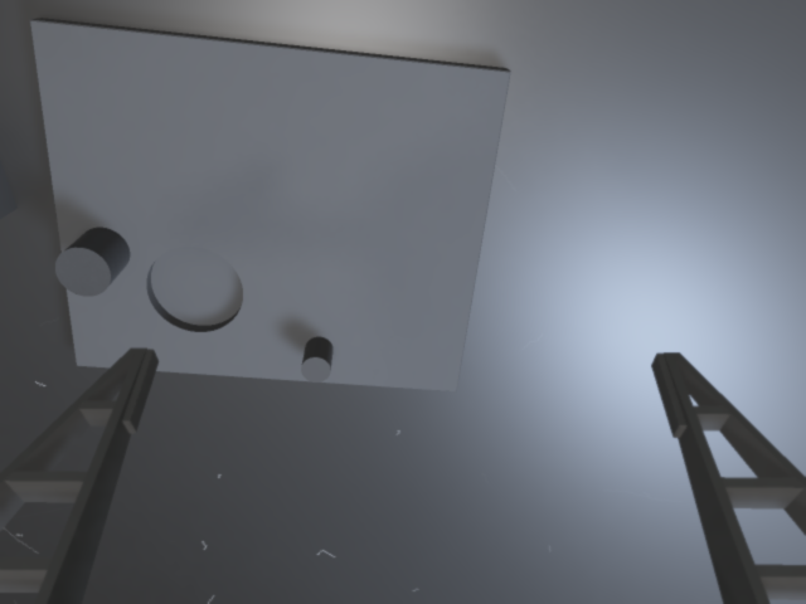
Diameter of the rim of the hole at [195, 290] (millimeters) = 43
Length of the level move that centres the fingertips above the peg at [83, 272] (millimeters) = 130
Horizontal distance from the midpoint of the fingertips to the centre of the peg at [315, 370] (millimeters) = 92
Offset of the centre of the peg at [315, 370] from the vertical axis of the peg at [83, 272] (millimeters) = 104
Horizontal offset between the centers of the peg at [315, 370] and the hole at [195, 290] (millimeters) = 63
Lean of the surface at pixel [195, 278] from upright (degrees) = 90
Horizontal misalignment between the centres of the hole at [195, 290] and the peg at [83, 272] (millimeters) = 42
